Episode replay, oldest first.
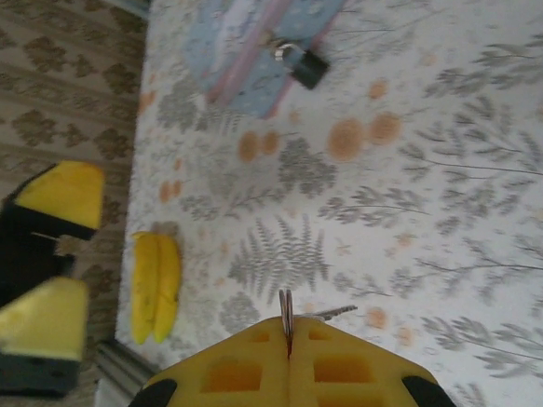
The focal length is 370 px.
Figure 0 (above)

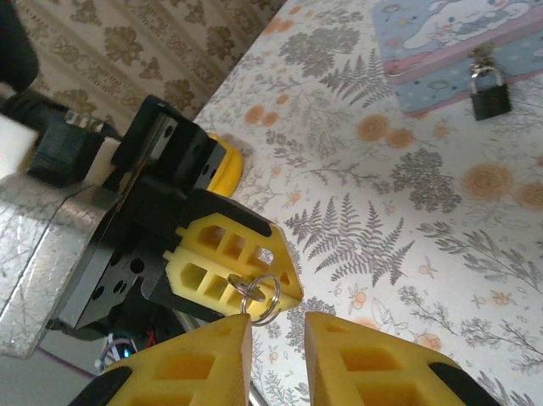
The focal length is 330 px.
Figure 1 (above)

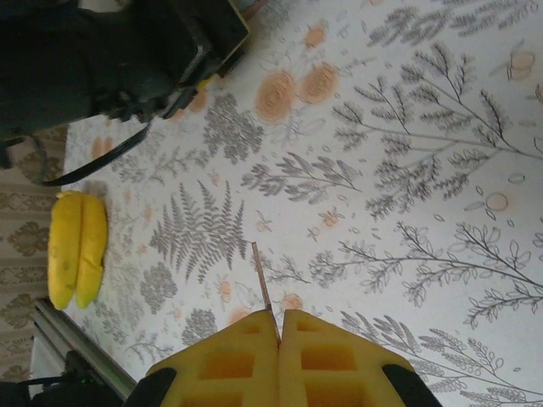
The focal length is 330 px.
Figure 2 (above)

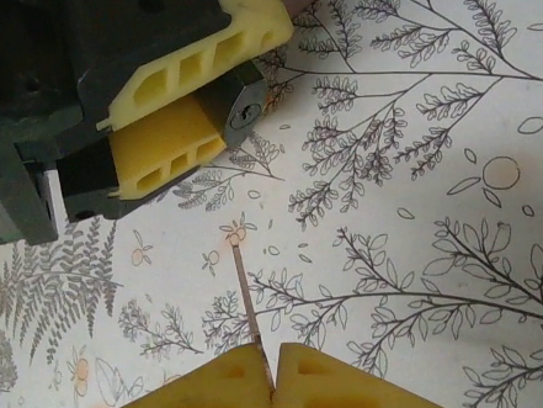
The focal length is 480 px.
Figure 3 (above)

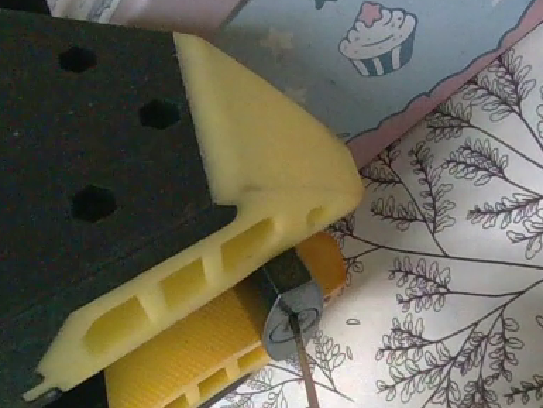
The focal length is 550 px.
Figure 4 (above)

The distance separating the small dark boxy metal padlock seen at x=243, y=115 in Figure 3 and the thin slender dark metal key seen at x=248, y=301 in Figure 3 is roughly 6.6 cm.
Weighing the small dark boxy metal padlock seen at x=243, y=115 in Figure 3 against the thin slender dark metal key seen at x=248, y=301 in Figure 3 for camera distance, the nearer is the small dark boxy metal padlock.
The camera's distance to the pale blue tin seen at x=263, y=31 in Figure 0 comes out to 34.1 cm.
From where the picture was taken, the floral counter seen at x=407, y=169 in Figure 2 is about 19.3 cm away.
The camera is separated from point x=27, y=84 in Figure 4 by 8.5 cm.
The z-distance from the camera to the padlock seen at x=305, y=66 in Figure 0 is 36.0 cm.
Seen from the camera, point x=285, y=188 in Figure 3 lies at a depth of 17.1 cm.
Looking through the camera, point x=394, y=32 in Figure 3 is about 15.2 cm away.
